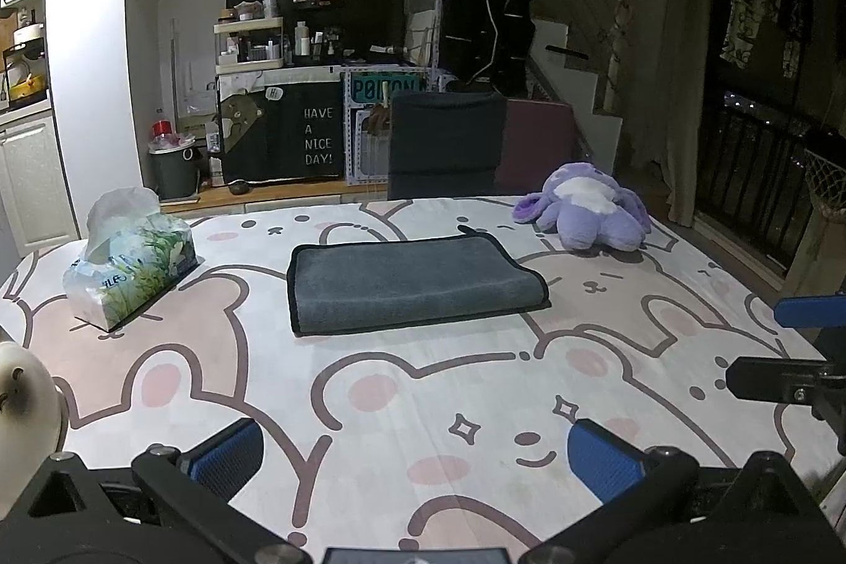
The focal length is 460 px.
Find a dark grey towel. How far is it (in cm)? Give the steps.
Position in the image: (349, 286)
Edge pixels: (288, 293), (522, 266)
Span in the image = √((522 − 288)² + (293 − 266)²) = 236 px
Physical span ≈ 30.1 cm
Distance from the camera = focal length × physical span ÷ span in the image = 460 × 30.1 ÷ 236 = 58.7 cm
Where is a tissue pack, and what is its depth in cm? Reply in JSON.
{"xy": [139, 250], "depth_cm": 48.6}
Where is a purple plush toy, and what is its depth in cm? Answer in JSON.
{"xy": [583, 202], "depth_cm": 68.4}
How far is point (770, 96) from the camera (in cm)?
196.2
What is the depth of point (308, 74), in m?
1.935
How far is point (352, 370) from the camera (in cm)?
44.6
